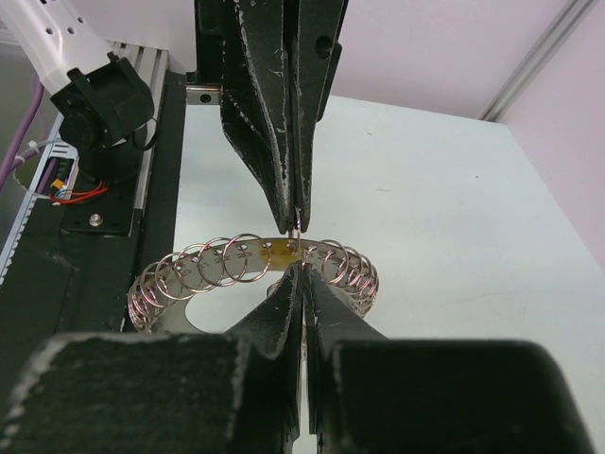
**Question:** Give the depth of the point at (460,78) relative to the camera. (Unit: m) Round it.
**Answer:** The camera is 0.78 m from the point at (460,78).

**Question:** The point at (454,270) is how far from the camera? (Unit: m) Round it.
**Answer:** Depth: 0.54 m.

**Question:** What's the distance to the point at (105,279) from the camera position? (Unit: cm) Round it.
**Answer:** 40 cm from the camera.

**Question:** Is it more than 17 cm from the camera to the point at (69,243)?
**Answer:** Yes

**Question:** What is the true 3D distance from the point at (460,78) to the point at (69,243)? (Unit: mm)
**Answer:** It comes to 772 mm.

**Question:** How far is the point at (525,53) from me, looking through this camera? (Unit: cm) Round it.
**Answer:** Approximately 75 cm.

